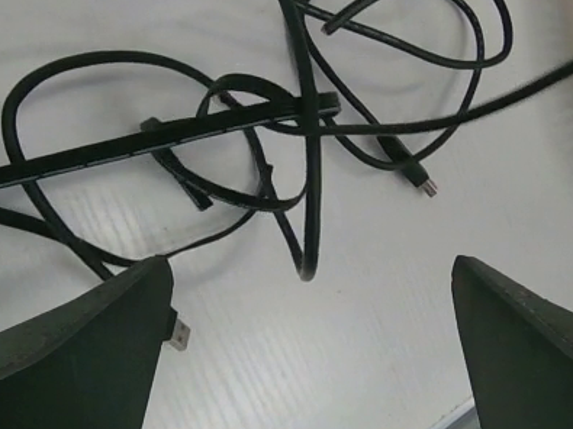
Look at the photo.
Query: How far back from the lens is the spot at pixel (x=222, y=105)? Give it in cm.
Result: Around 30.4 cm
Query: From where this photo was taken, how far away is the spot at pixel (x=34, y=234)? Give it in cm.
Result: Around 26.2 cm
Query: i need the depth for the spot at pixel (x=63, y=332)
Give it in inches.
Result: Around 3.8 in
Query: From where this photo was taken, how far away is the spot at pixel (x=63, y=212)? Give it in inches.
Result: Around 10.6 in
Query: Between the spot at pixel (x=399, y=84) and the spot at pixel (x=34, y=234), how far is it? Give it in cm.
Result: Around 22.5 cm
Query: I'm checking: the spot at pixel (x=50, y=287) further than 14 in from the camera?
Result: No
